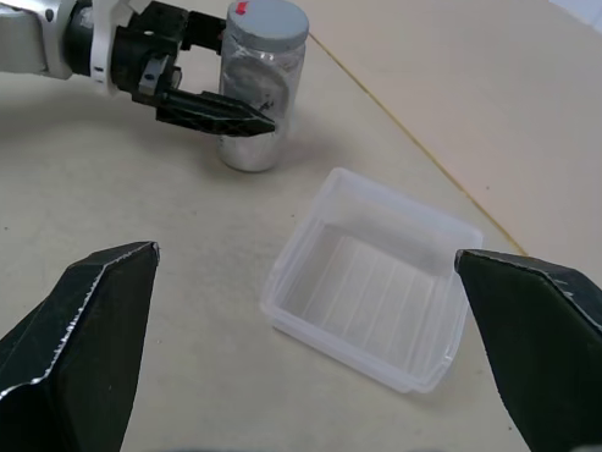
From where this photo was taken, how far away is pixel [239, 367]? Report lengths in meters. 0.253 meters
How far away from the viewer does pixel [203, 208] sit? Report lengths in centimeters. 31.4 centimeters
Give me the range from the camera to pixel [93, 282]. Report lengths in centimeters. 7.1 centimeters
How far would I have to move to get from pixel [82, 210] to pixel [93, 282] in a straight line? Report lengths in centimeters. 24.6 centimeters
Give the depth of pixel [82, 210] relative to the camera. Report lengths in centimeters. 29.3 centimeters
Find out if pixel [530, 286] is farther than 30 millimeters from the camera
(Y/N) Y
